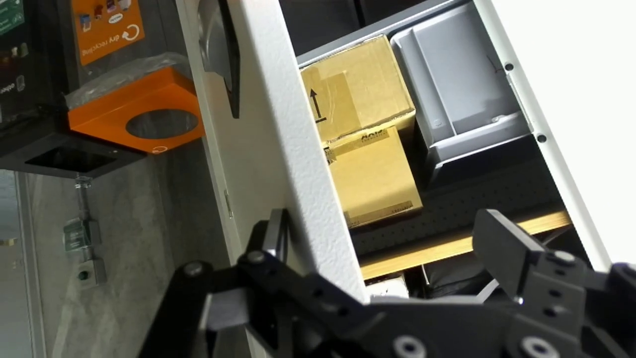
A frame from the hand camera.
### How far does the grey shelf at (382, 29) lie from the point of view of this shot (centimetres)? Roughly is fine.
76

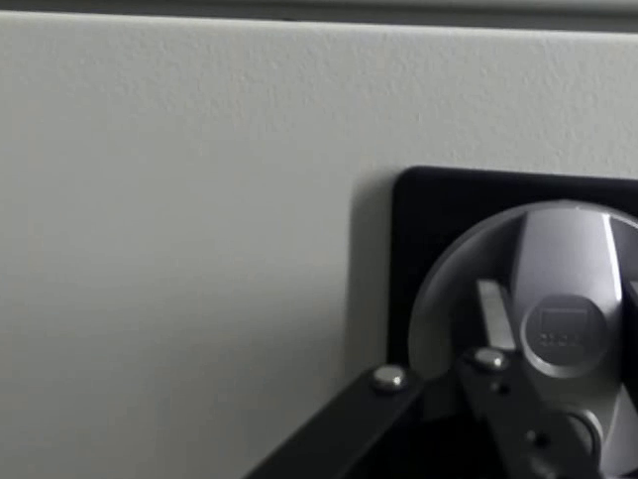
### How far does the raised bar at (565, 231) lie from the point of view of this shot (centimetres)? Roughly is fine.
16

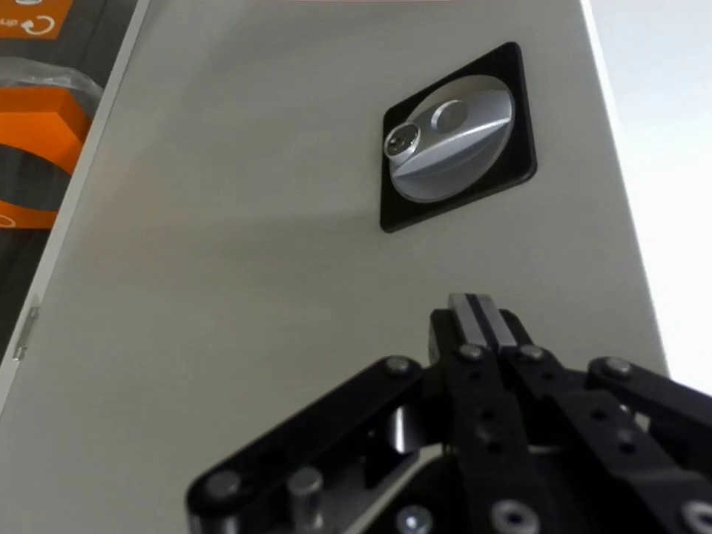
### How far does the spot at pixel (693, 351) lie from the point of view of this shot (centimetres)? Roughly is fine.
53

